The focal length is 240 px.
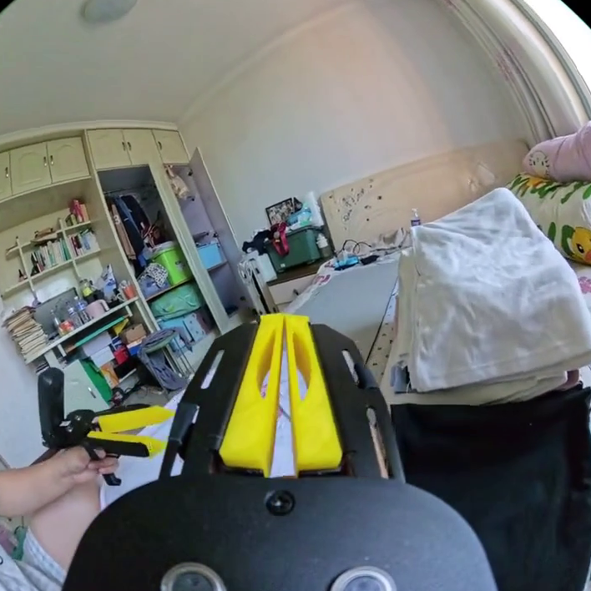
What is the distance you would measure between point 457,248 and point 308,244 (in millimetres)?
3767

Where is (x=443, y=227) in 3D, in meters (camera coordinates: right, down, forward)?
(0.486, -0.234, 0.684)

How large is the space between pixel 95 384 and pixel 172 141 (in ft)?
19.461

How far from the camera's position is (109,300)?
12.763 ft

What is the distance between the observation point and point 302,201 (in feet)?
14.948

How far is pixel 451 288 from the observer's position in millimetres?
519

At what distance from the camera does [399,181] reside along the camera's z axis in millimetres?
3754

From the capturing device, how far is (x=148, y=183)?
499.2cm

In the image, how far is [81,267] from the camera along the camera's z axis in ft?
12.747

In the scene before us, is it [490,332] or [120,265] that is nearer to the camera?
[490,332]

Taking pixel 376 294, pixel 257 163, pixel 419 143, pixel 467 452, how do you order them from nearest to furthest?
pixel 467 452
pixel 376 294
pixel 419 143
pixel 257 163

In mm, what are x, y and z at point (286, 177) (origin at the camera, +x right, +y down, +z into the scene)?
(-167, -2455, 4627)

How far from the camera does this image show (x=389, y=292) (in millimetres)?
1616

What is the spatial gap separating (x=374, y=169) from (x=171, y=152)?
15.682ft

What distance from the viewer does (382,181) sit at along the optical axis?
3.880 m

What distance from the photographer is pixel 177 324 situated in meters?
4.627

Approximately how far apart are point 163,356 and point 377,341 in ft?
12.833

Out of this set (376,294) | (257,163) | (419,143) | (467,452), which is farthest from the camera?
(257,163)

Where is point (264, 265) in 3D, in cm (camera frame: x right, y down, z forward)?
(-60.0, -59.2, 450.4)

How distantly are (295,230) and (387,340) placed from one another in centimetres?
346.0

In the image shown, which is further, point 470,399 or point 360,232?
point 360,232

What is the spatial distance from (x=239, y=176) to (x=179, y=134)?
2.451 meters

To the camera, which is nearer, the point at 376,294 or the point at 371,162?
the point at 376,294
